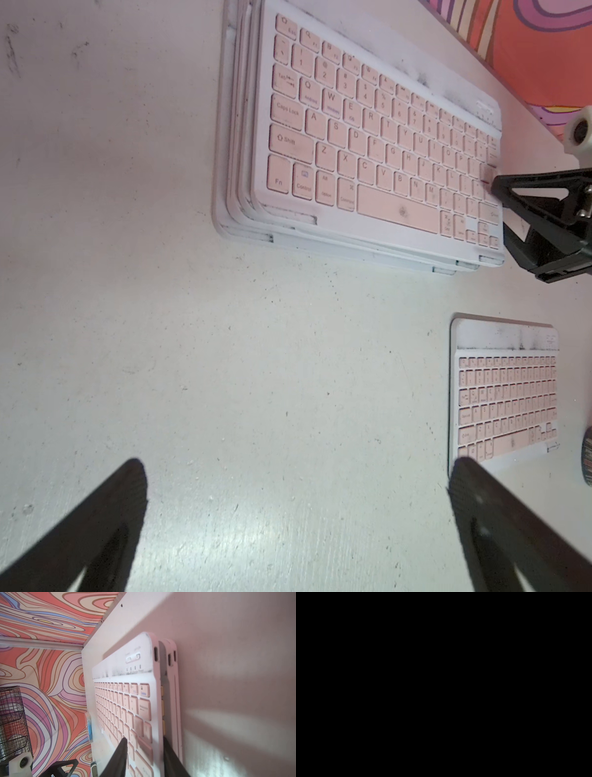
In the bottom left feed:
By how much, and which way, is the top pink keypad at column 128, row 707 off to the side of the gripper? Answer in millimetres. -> left by 17 mm
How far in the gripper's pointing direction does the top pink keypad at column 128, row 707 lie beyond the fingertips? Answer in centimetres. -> 2.9 cm
